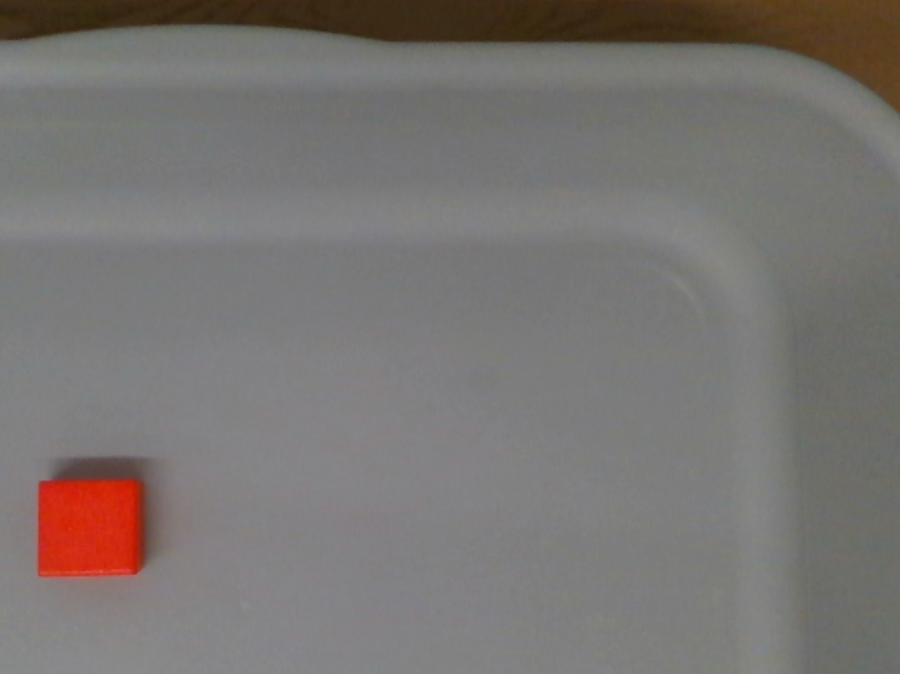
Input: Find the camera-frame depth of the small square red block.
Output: 48.7 cm
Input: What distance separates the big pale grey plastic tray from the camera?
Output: 52.0 cm
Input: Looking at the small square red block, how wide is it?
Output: 4.6 cm
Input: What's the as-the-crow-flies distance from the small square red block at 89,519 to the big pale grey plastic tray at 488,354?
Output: 20.5 cm
